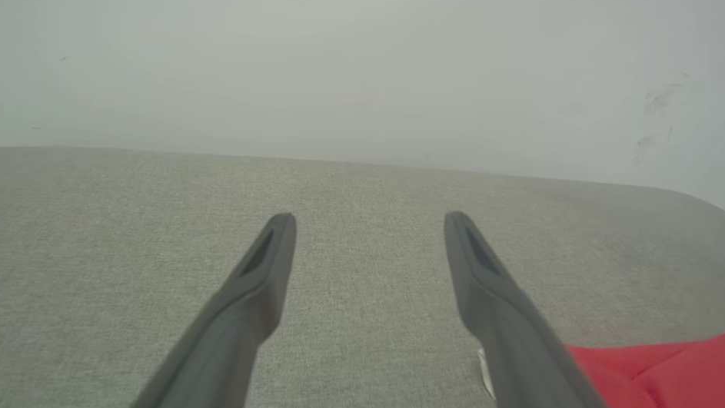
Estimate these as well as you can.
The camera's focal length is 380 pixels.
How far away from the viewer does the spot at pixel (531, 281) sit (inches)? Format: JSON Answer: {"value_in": 12.1}
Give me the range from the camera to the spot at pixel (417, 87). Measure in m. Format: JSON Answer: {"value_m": 0.634}
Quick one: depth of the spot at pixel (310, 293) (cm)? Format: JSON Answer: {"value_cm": 26.5}
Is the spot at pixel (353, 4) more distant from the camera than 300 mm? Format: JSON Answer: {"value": true}
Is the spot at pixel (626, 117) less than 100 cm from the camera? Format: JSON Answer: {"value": true}
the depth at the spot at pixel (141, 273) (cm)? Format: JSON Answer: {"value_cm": 26.0}
